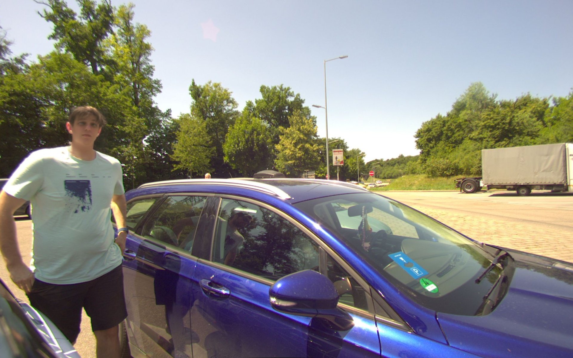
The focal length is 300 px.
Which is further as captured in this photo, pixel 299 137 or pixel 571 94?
pixel 571 94

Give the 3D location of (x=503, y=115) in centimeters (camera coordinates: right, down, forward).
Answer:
(2626, -715, 3526)

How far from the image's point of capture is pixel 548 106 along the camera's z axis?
39806 millimetres

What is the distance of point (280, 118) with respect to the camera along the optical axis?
235 ft

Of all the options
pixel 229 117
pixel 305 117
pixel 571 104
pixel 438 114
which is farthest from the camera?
pixel 229 117

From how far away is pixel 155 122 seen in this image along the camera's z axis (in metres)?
40.3

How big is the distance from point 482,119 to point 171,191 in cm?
4589

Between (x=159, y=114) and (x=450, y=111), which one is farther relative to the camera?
(x=450, y=111)

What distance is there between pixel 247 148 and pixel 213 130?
13.6 meters

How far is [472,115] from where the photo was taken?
43813 millimetres

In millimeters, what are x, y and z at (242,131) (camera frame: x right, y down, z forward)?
(-4722, -5359, 35385)

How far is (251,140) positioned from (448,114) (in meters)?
34.7

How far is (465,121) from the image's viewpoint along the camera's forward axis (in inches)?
1858

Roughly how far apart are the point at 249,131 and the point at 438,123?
99.2 ft

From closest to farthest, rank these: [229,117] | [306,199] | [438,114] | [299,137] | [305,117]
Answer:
1. [306,199]
2. [299,137]
3. [305,117]
4. [438,114]
5. [229,117]

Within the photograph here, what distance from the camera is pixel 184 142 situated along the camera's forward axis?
3116 cm

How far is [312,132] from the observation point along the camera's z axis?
24645 mm

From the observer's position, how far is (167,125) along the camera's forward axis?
39.6m

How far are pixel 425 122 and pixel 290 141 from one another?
35.6 meters

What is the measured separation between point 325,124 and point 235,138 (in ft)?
40.9

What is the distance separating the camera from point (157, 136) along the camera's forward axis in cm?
3985

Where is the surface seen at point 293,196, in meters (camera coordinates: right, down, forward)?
(0.10, 0.15, 2.59)

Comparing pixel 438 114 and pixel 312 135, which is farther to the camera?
pixel 438 114
